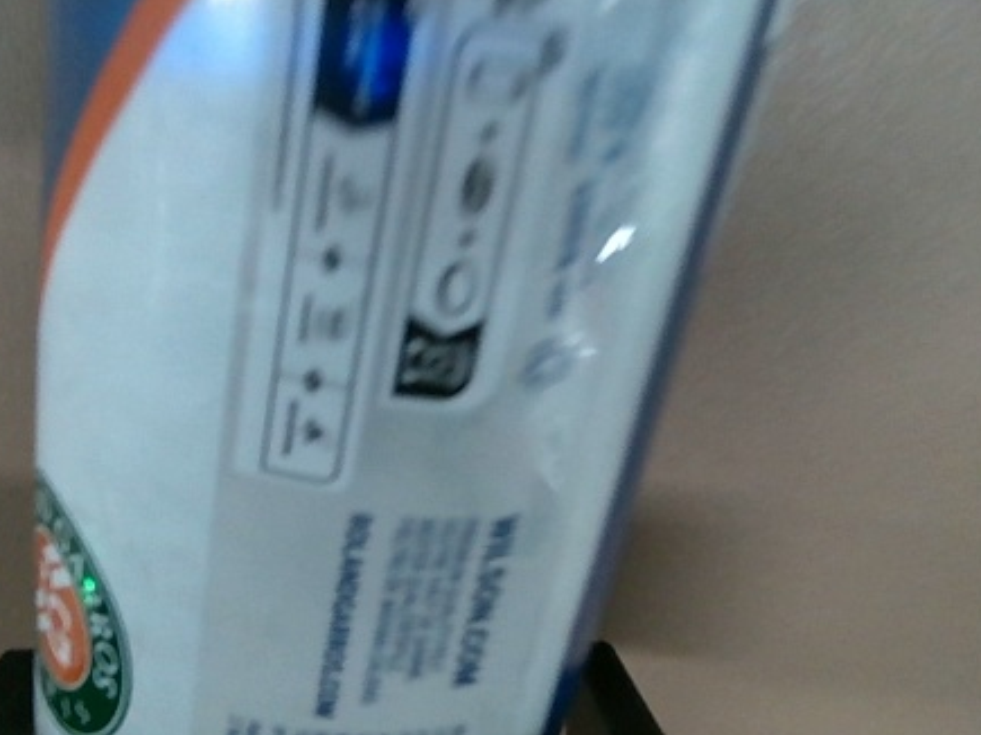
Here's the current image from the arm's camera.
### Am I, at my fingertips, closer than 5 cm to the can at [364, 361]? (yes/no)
No.

